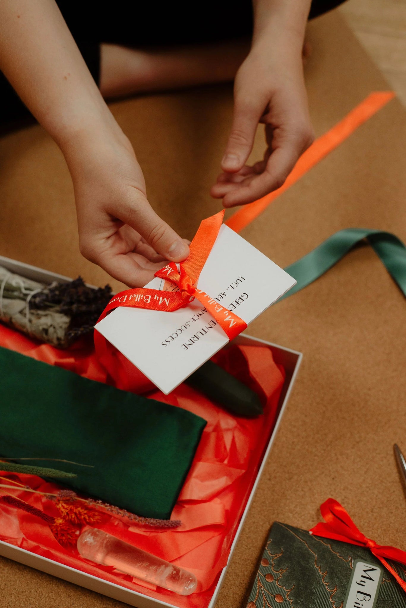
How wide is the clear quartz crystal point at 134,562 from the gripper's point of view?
2.0 cm wide.
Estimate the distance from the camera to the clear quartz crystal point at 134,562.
Somewhere near 43.9 cm.
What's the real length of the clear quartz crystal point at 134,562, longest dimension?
It's about 9.5 cm long.
